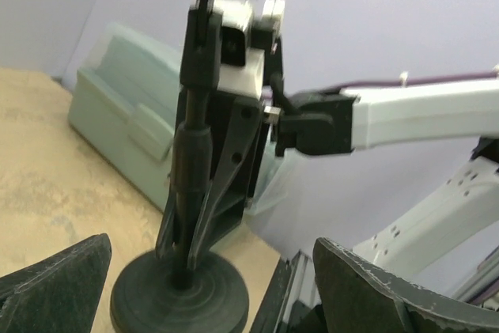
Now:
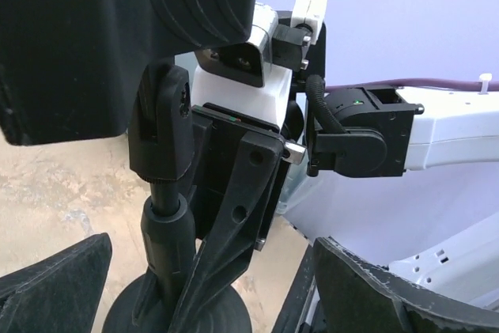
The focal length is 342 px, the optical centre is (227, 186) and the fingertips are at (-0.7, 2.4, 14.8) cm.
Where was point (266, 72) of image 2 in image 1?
[247, 54]
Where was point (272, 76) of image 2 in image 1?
[251, 59]
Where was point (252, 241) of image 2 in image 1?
[243, 196]
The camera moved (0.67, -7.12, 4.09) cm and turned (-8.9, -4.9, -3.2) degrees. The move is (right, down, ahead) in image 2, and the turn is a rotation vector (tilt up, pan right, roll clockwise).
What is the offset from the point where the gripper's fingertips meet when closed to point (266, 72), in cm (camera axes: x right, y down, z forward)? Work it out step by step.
Same point in image 1: (247, 54)
Lens distortion: small
With the camera's turn undone = (247, 54) rotated by (8.9, 4.9, 3.2) degrees = (289, -11)
Parallax in y = -11 - 72 = -83 px
Pixels from centre = -11 - 186 = -197 px
Depth = (focal length * move down - pixels from centre * move ahead) / parallax = (342 * (-7.12) - (-197) * 4.09) / (-83) = (-2435.04 - (-805.73)) / (-83) = -1629.31 / (-83) = 19.6 cm
Right of the camera = (x - centre x) * depth / focal length = (266 - 227) * 19.6 / 342 = 2.2 cm
Down from the camera = (y - centre y) * depth / focal length = (72 - 186) * 19.6 / 342 = -6.5 cm
From the fingertips = (right, down, depth) - fingertips = (2.2, -6.5, 19.6) - (-0.7, 2.4, 14.8) = (2.9, -8.9, 4.8) cm
If I closed now, would that point be between the fingertips? no
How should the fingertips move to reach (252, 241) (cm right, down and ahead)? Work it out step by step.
Same point in image 1: (243, 196)
Lens distortion: small
With the camera's turn undone = (243, 196) rotated by (8.9, 4.9, 3.2) degrees = (274, 144)
Parallax in y = 144 - 241 = -97 px
Pixels from centre = 144 - 186 = -42 px
Depth = (focal length * move down - pixels from centre * move ahead) / parallax = (342 * (-7.12) - (-42) * 4.09) / (-97) = (-2435.04 - (-171.78)) / (-97) = -2263.26 / (-97) = 23.3 cm
Right of the camera = (x - centre x) * depth / focal length = (252 - 227) * 23.3 / 342 = 1.7 cm
Down from the camera = (y - centre y) * depth / focal length = (241 - 186) * 23.3 / 342 = 3.7 cm
From the fingertips = (right, down, depth) - fingertips = (1.7, 3.7, 23.3) - (-0.7, 2.4, 14.8) = (2.4, 1.3, 8.5) cm
If I closed now, would that point be between the fingertips? no
